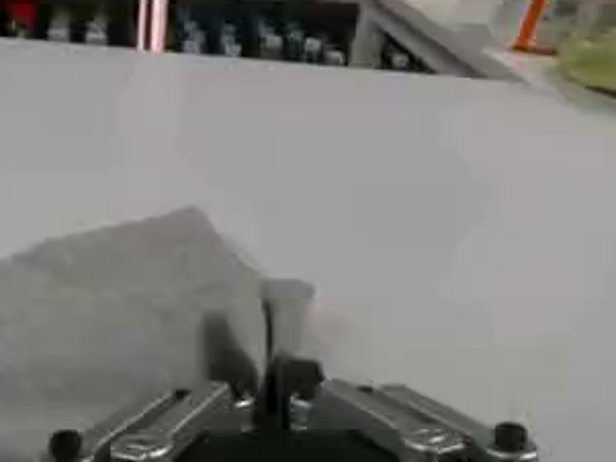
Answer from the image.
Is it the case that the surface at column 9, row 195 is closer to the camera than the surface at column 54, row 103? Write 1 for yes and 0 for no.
1

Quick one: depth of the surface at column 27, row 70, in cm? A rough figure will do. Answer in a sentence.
The distance from the camera to the surface at column 27, row 70 comes out to 47 centimeters.

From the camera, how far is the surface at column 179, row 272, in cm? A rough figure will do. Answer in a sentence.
Looking through the camera, the surface at column 179, row 272 is about 28 centimeters away.

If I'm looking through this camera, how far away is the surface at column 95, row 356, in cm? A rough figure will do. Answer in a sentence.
In this image, the depth of the surface at column 95, row 356 is roughly 24 centimeters.

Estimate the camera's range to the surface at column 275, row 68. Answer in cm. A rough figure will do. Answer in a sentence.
As far as I can tell, the surface at column 275, row 68 is 57 centimeters from the camera.

